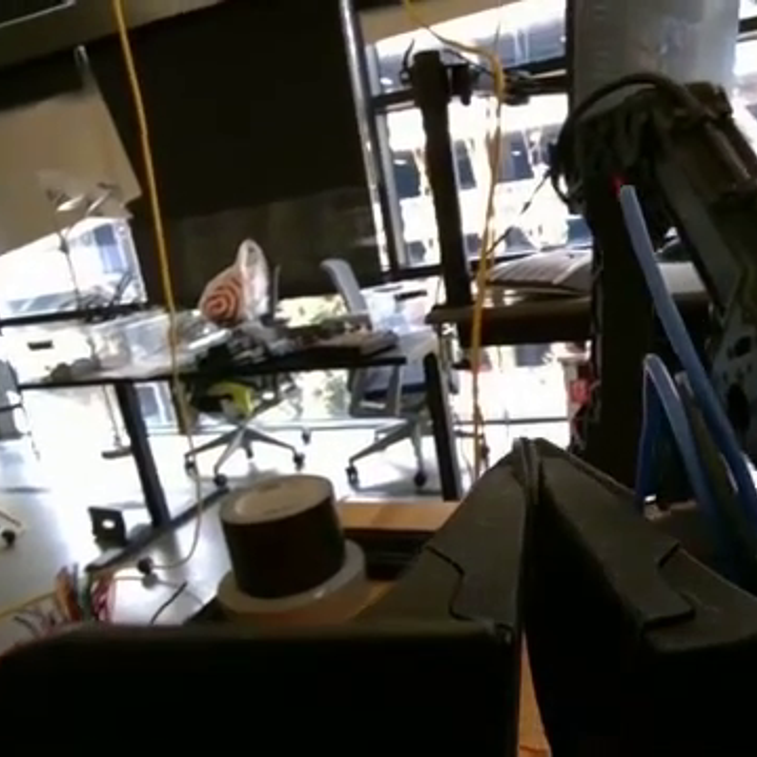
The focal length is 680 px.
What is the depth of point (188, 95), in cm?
339.6
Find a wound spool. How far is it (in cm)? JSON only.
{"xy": [295, 581], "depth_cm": 58.8}
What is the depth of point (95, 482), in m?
3.61
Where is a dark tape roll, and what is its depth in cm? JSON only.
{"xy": [280, 518], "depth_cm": 57.7}
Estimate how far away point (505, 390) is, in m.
3.45
